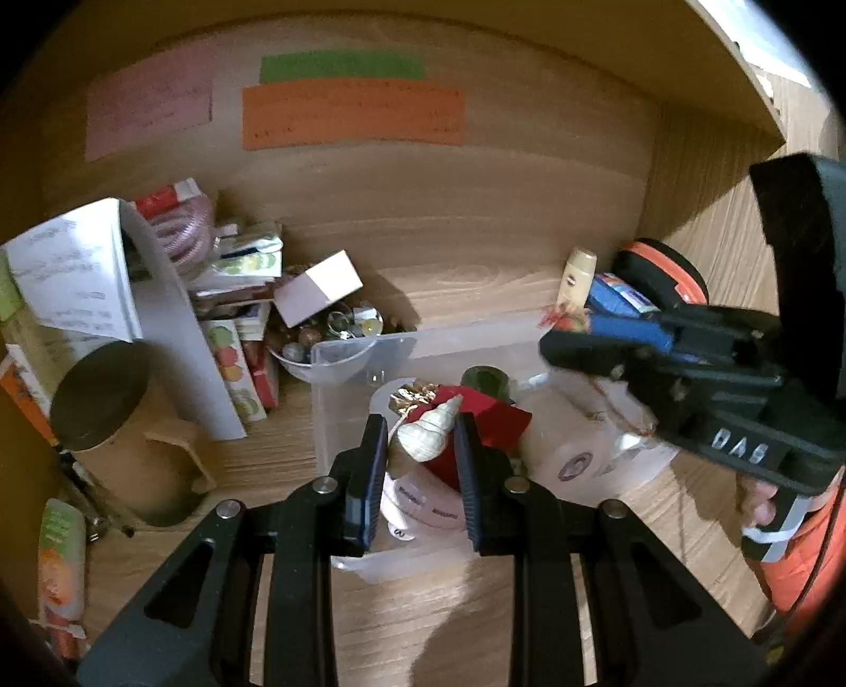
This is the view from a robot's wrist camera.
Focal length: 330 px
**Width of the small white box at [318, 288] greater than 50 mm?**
no

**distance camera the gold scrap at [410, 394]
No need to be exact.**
22 cm

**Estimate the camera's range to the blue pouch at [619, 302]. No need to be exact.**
36 cm

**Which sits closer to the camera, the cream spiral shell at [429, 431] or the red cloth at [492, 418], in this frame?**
the cream spiral shell

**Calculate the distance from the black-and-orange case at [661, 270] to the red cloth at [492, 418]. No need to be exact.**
32 cm

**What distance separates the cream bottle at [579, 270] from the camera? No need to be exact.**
37 cm

